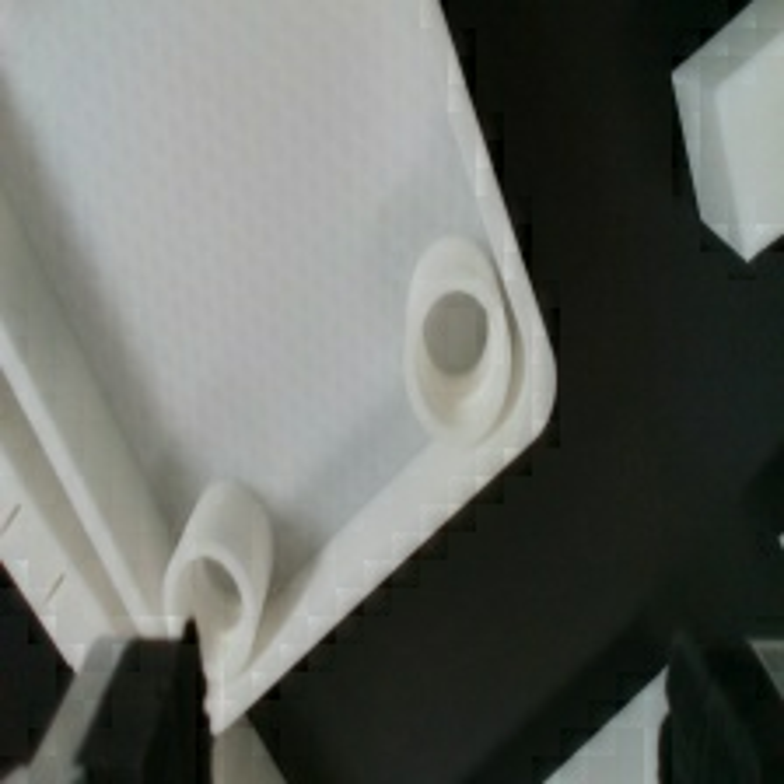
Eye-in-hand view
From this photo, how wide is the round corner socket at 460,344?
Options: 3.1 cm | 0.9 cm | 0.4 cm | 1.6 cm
3.1 cm
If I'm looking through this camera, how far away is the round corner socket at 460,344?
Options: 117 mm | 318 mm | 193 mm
193 mm
